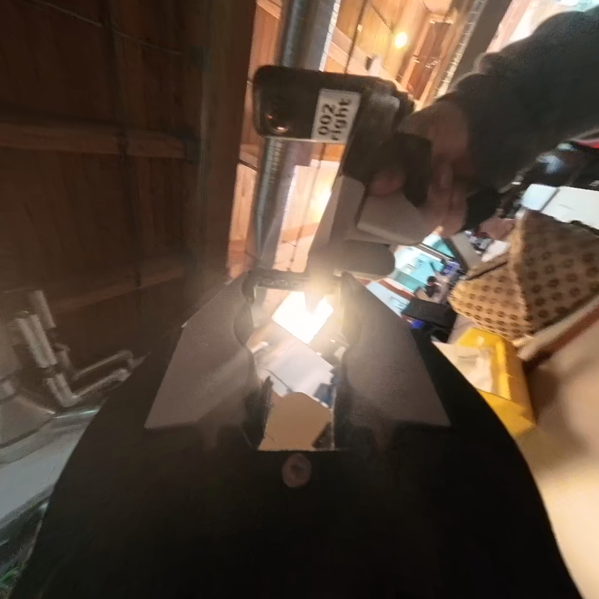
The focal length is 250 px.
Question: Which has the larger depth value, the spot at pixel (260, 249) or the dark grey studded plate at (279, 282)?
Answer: The spot at pixel (260, 249) is further.

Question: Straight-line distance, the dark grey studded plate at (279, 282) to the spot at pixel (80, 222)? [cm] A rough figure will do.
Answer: 282 centimetres

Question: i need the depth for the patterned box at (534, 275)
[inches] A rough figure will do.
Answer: About 19 inches from the camera.

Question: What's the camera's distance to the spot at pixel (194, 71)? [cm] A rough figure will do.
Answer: About 206 centimetres.

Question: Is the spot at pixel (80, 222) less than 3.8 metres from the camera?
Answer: yes

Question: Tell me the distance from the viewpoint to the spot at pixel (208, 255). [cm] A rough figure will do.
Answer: About 279 centimetres.

